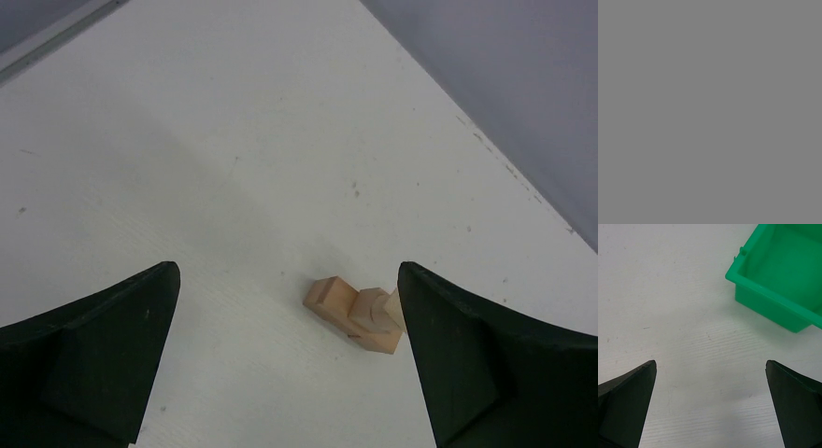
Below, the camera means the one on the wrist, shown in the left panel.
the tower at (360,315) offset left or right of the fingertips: 6 centimetres to the right.
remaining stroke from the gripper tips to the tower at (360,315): 8 centimetres.
